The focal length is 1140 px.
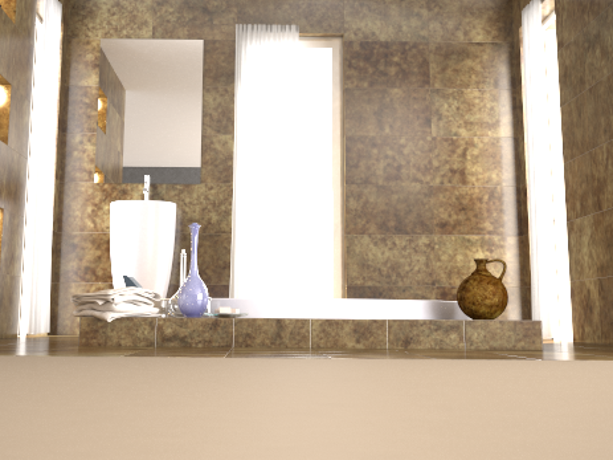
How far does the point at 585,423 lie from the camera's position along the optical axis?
4.79 ft

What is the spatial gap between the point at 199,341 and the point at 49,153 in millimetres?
2953

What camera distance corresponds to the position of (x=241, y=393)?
1978 millimetres

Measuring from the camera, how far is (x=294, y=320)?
509 cm

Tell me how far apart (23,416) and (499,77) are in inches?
290

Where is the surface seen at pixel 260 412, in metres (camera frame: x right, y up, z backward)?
(-0.06, -0.23, -1.57)

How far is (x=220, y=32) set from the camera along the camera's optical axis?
27.6ft

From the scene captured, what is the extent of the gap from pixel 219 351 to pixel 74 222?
419 centimetres

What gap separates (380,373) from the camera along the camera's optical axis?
277 cm

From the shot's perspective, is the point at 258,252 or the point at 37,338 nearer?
the point at 37,338

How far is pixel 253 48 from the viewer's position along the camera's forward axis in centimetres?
842

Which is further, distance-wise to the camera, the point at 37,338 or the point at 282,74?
the point at 282,74

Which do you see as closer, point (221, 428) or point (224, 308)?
point (221, 428)

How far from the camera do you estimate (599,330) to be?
661 centimetres

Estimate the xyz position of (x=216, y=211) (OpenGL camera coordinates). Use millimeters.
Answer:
(-651, 142, -8325)

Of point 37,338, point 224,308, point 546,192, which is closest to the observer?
point 224,308

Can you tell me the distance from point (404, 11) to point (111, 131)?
7.73ft

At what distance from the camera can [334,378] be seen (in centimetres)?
250

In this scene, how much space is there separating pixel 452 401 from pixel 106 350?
272 cm

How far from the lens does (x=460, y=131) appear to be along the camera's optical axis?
8.44 meters

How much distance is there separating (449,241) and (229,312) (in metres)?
3.59

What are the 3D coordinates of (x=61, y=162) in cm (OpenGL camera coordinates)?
(-178, 49, -830)

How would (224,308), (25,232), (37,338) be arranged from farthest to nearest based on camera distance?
(25,232)
(37,338)
(224,308)
